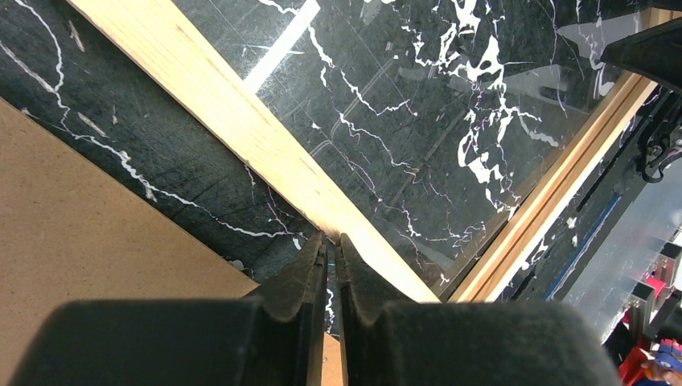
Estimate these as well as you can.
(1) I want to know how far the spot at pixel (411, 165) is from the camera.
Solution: 19.0 cm.
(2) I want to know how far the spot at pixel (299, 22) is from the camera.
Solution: 12.7 cm.
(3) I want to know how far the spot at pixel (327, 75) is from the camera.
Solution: 14.1 cm.
